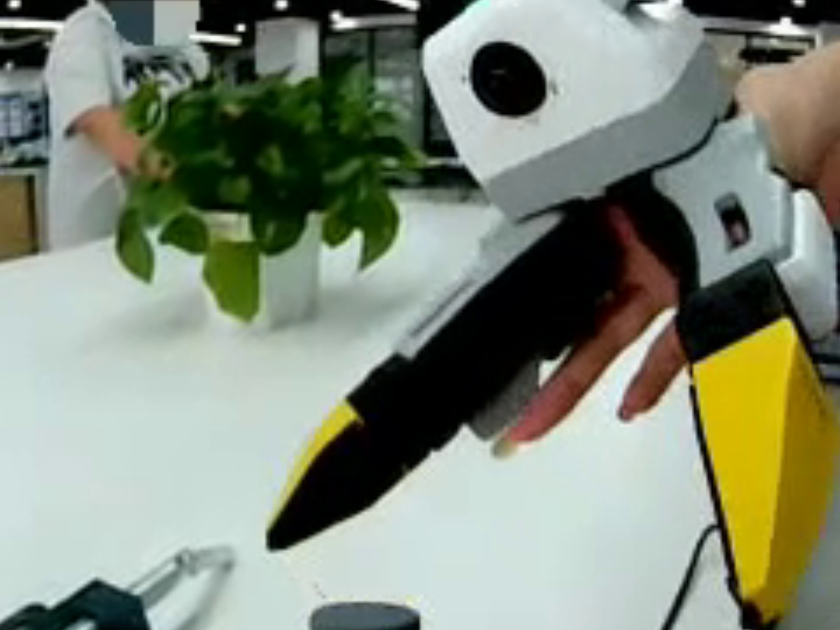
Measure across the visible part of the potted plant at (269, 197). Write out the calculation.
Real size: about 28.2 cm
Endpoints: (131, 197), (390, 197)
Size in the image = 390 - 131 = 259 px
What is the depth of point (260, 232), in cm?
74.5
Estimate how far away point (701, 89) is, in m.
0.17
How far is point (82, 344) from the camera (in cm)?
77.0
